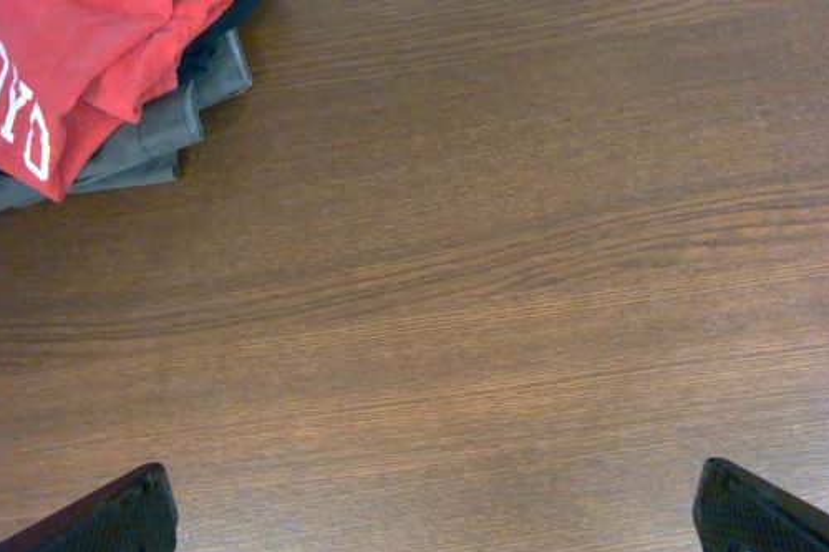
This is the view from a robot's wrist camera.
<question>if the hand moves 20 centimeters straight ahead, does it still fall short of the red cloth at x=85, y=52
Write 1 for yes and 0 for no.</question>
<answer>1</answer>
<question>How far must the end effector travel sideways and vertically to aim directly at the red cloth at x=85, y=52? Answer in a sentence.</question>
<answer>Aiming the tool tip at the red cloth at x=85, y=52 without moving forward requires 21.2 centimeters to the left and 6.5 centimeters up.</answer>
